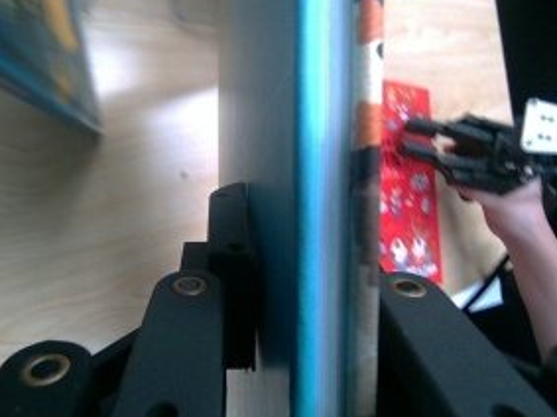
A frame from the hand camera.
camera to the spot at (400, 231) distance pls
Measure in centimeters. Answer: 51.2 centimeters
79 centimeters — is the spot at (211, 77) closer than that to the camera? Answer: yes
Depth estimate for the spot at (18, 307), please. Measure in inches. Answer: 10.6 inches
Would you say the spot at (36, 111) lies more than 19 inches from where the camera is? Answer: no
